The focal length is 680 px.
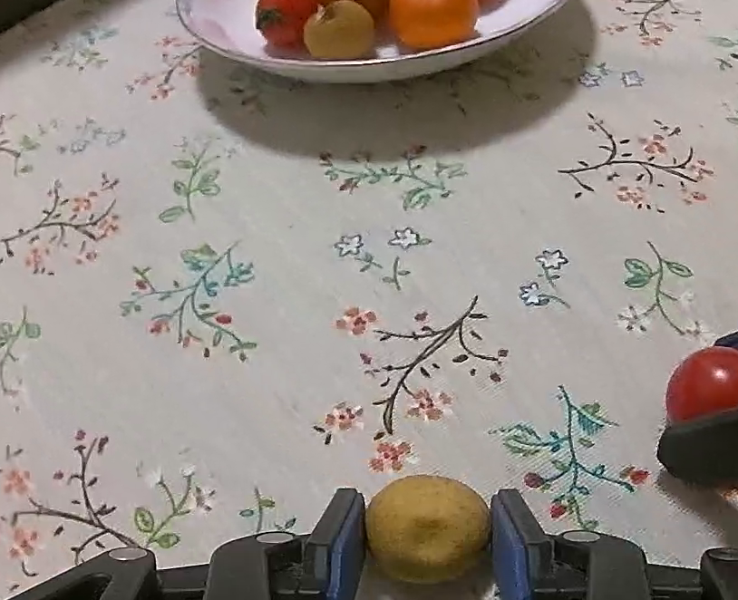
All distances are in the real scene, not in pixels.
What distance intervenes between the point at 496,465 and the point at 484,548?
0.090ft

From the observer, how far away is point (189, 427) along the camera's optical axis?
0.608ft

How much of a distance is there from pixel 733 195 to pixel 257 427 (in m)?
0.174

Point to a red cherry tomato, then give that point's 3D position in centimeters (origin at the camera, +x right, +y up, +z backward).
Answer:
(716, 383), at (8.2, -1.9, -14.5)

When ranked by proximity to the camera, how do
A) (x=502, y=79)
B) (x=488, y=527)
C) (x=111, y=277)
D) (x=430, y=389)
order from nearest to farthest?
(x=488, y=527), (x=430, y=389), (x=111, y=277), (x=502, y=79)

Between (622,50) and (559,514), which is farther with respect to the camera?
(622,50)

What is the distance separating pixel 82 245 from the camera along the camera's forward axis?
23.2 centimetres

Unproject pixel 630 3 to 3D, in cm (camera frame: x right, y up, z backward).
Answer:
(11.8, 14.1, -27.9)

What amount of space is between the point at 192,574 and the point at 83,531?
8.5 centimetres

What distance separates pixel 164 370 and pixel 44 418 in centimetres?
4.3

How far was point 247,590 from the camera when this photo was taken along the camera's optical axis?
9.0 centimetres

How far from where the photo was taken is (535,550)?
11.0 cm

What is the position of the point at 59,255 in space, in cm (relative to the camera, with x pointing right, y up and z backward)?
(-11.4, 1.8, -23.1)

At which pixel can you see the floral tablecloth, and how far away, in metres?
(254, 284), 0.212 metres

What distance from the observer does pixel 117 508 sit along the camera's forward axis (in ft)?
0.567

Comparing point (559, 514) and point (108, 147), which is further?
point (108, 147)

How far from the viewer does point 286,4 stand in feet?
0.828

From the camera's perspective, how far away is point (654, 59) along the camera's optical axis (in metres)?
0.251

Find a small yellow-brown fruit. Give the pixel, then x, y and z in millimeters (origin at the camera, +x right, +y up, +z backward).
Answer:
(428, 542), at (12, -52, -140)

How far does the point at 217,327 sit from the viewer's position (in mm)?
204
